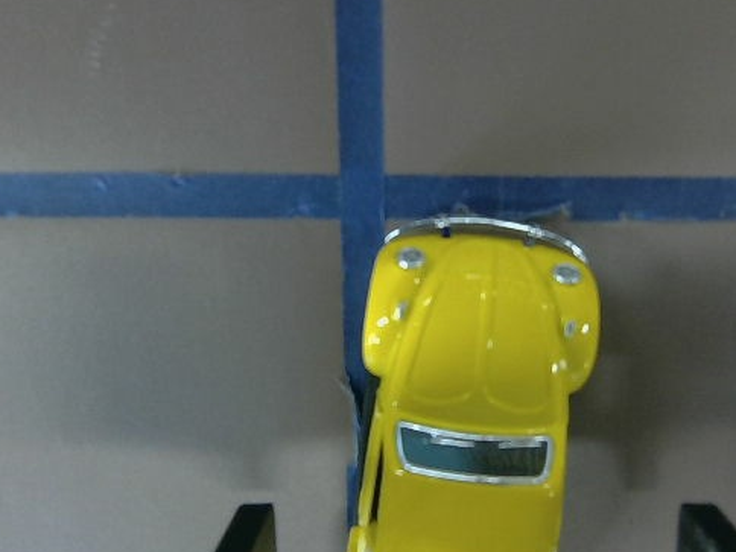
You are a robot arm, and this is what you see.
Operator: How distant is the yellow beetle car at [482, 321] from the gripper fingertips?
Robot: 0.053 m away.
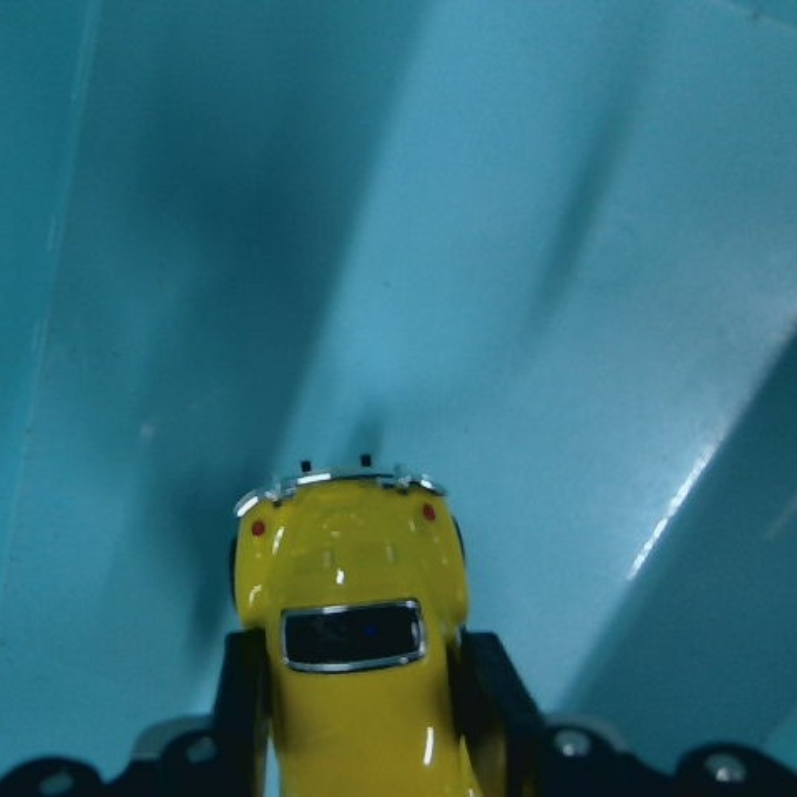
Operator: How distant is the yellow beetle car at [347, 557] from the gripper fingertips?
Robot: 0.038 m away.
